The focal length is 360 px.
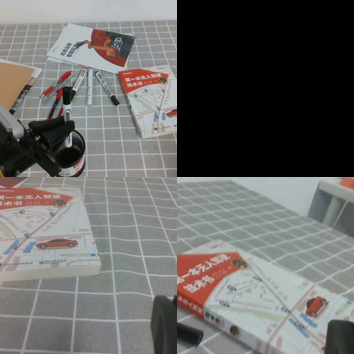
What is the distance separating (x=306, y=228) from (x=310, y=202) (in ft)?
1.97

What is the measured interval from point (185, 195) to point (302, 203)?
63.1 centimetres

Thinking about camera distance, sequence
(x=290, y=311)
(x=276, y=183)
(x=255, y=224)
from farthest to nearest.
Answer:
1. (x=276, y=183)
2. (x=255, y=224)
3. (x=290, y=311)

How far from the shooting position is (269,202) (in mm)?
876

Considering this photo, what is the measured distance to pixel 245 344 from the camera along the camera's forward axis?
0.39 metres

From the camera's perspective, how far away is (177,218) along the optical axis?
64.3cm

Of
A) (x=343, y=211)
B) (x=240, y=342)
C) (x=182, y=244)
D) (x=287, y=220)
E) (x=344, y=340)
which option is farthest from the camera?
(x=343, y=211)

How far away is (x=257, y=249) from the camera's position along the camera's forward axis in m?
0.62

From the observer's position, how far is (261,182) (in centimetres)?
107.1

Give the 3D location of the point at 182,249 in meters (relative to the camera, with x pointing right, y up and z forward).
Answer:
(-0.125, 0.024, 0.542)

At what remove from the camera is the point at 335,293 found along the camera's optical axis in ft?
1.81

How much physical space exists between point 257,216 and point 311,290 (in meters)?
0.30

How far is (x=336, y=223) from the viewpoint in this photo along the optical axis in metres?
1.45

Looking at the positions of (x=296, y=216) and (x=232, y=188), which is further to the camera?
(x=232, y=188)

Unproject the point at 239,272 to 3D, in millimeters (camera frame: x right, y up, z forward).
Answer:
(-35, -9, 495)

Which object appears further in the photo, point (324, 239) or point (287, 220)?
point (287, 220)

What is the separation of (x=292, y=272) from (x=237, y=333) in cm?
20.9

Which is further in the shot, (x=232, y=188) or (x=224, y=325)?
(x=232, y=188)

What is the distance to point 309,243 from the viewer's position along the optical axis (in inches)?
27.81

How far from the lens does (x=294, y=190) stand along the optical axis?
4.031 ft

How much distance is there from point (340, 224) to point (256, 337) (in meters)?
1.14

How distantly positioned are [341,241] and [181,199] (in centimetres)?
33.7

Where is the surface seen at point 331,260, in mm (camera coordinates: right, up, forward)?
(117, 8, 660)
